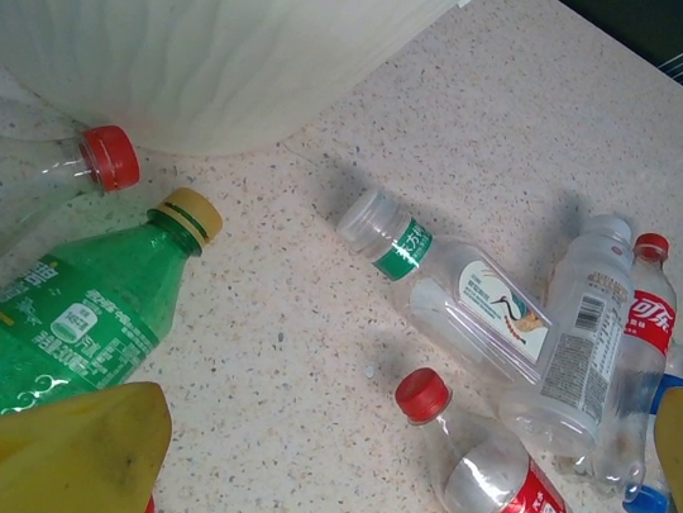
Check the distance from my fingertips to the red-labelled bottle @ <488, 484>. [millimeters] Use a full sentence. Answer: The distance separating the red-labelled bottle @ <488, 484> from the fingertips is 224 millimeters.
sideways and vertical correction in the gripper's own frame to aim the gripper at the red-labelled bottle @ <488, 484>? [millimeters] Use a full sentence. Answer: The sideways and vertical offset from the gripper's axis to the red-labelled bottle @ <488, 484> is 46 millimeters right and 185 millimeters down.
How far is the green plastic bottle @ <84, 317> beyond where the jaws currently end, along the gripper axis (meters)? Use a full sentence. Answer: The green plastic bottle @ <84, 317> lies ahead of the gripper tips, along the gripper axis, by 0.083 meters.
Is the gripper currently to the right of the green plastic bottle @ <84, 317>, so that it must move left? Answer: yes
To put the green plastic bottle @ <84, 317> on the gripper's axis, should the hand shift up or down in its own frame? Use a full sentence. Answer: For pointing at the green plastic bottle @ <84, 317>, the required vertical shift in gripper coordinates is down.
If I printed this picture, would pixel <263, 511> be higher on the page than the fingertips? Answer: No.
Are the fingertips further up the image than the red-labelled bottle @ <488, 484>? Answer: Yes.
